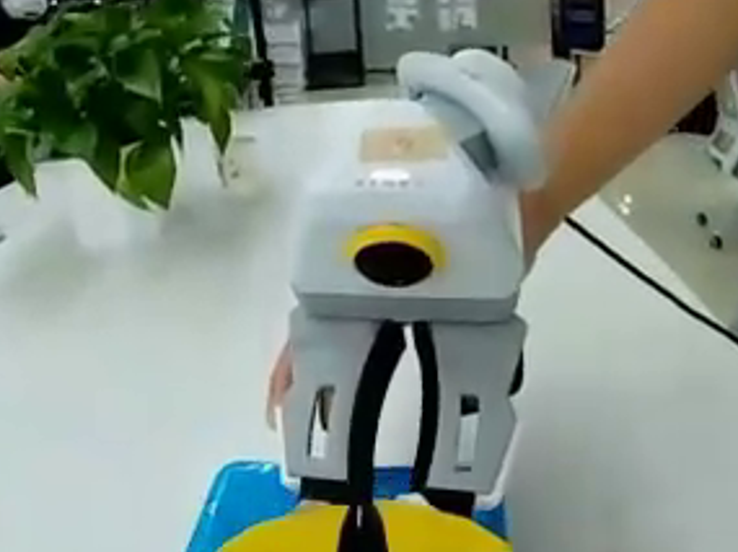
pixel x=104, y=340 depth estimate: 42.9 cm.
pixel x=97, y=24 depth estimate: 52.7 cm.
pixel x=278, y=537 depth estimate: 9.5 cm.
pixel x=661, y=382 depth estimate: 33.6 cm.
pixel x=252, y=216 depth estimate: 70.5 cm.
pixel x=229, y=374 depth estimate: 38.3 cm.
